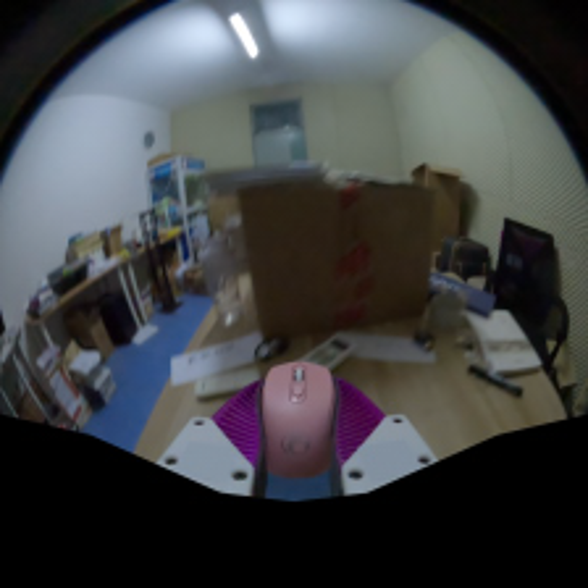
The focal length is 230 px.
### What depth would a depth sensor at the camera report for the point at [426, 245] (m)?
About 0.443 m

### What depth would a depth sensor at the camera report for the point at [400, 297] (m)?
About 0.487 m

### What depth would a depth sensor at the camera report for the point at [266, 284] (m)?
About 0.440 m

